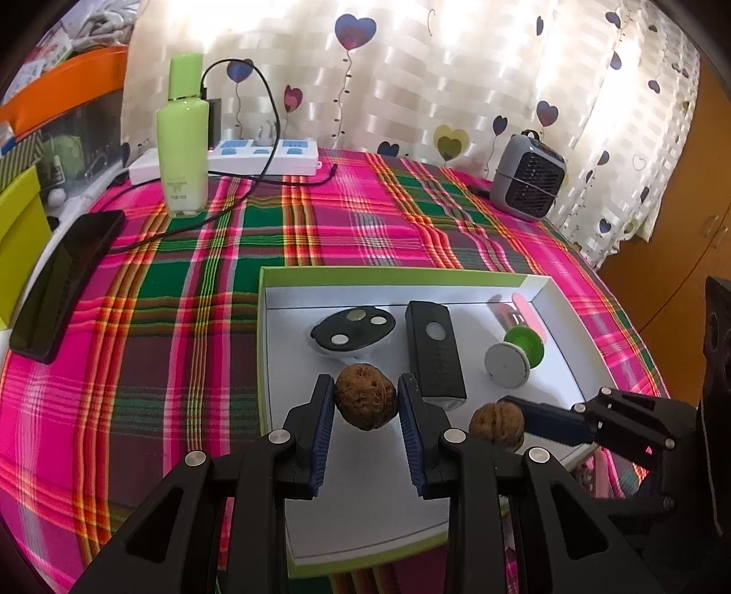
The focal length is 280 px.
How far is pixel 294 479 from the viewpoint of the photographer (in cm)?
6.5

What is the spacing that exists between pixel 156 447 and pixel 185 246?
0.16 meters

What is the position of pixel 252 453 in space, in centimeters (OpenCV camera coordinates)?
(-3.2, 4.1, 6.9)

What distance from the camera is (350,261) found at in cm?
21.7

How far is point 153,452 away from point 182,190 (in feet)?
0.68

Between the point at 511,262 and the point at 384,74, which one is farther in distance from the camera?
the point at 384,74

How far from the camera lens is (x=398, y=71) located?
331 millimetres

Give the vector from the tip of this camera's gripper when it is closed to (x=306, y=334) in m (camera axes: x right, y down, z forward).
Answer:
(-0.035, -0.021, 0.034)

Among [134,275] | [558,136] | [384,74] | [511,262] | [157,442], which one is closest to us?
[157,442]

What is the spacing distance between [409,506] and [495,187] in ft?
1.38

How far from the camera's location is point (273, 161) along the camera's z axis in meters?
0.28

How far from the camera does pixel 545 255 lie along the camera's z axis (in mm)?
329

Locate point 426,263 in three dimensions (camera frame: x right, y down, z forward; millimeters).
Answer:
(54, -41, 240)

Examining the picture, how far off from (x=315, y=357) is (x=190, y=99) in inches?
8.90

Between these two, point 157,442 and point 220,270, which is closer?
point 157,442

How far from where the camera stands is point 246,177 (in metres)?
0.25

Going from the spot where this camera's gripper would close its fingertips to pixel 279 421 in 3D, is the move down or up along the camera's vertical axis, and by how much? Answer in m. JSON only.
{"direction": "down", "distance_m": 0.020}

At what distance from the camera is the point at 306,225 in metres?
0.24

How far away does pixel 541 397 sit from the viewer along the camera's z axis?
17.1cm

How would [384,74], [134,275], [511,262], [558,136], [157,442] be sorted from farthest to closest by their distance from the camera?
[558,136], [384,74], [511,262], [134,275], [157,442]

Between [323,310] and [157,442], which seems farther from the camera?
[323,310]

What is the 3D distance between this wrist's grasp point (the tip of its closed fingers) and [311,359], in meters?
0.04

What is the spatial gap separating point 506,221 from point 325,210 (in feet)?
0.89

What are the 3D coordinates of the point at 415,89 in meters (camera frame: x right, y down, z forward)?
(0.085, -0.376, 0.366)

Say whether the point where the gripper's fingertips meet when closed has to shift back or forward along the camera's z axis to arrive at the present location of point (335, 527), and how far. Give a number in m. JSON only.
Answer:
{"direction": "back", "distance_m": 0.032}

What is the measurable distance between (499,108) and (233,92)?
1.597ft

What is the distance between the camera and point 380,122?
1.313 feet
